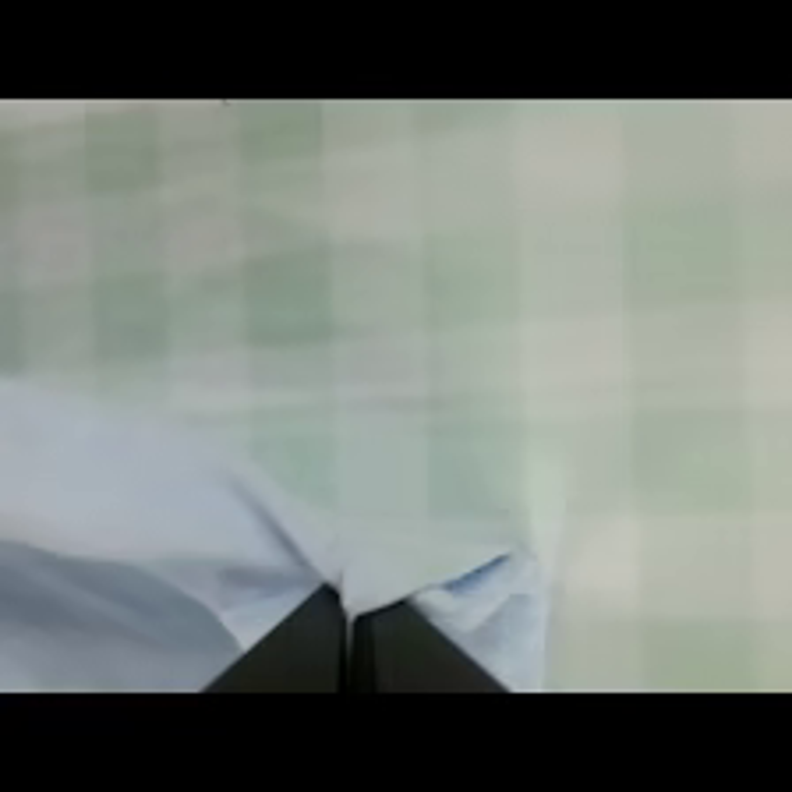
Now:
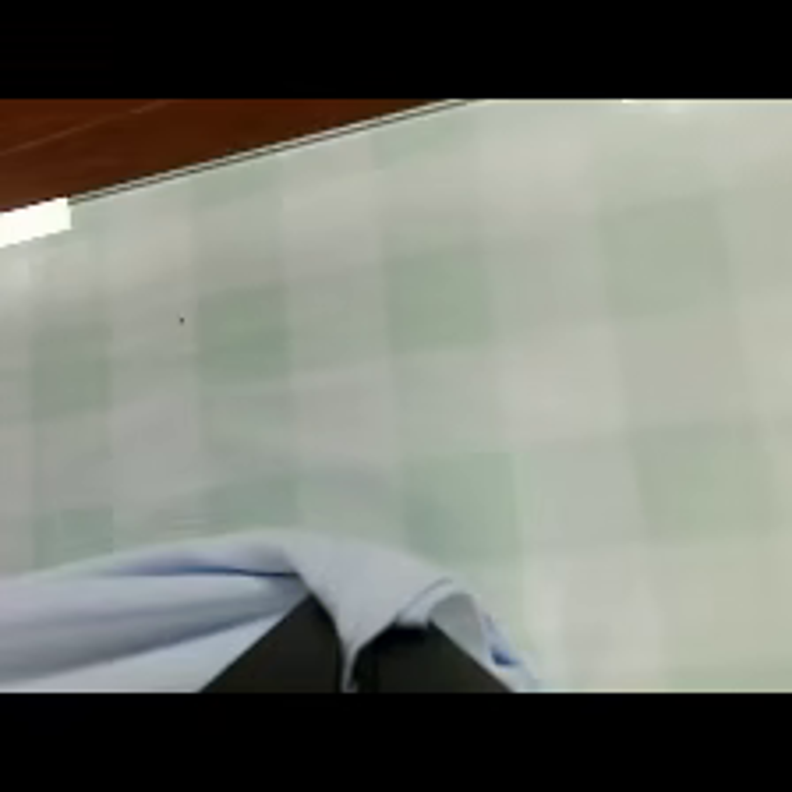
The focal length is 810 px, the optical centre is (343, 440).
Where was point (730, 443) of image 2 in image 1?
[705, 221]
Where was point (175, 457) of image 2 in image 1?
[216, 236]
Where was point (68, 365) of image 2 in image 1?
[116, 150]
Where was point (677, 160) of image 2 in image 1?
out of view
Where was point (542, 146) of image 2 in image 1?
out of view
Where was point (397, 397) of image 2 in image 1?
[416, 180]
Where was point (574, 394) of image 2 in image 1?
[573, 177]
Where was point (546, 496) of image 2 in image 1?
[541, 269]
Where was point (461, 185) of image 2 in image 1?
out of view
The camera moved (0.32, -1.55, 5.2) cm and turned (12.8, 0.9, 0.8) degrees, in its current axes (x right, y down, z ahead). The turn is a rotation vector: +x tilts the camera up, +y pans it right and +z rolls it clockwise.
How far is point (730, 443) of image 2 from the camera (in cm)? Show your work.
Same point in image 1: (705, 221)
Lens distortion: small
With the camera's turn undone = (705, 221) rotated by (-12.8, -0.9, -0.8) degrees = (676, 403)
Parallax in x = 676 − 730 = -54 px
Pixels from centre = 676 − 343 = 333 px
Depth = (focal length × move right − pixels from centre × move ahead) ÷ parallax = (810 × 0.32 − 333 × 5.2) ÷ (-54) = (259.2 − 1731.6) ÷ (-54) = -1472.4 ÷ (-54) = 27.3 cm
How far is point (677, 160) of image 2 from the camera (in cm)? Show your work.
Same point in image 1: out of view, so can't triangulate
Depth ≈ 28.4 cm
